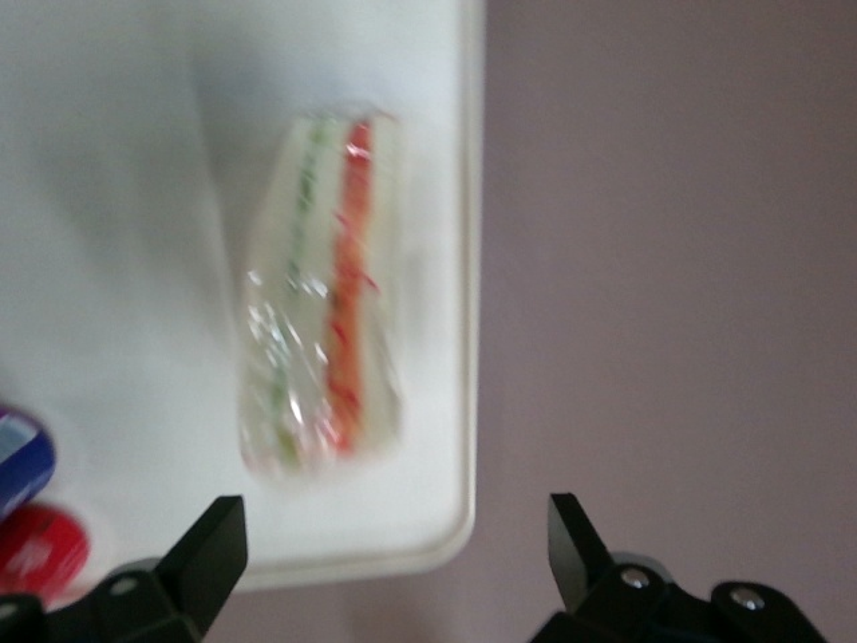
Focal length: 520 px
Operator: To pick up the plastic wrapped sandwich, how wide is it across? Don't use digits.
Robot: Five centimetres.
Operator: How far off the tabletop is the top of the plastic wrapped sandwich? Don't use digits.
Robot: Eight centimetres.
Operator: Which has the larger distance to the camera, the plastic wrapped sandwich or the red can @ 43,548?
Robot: The red can.
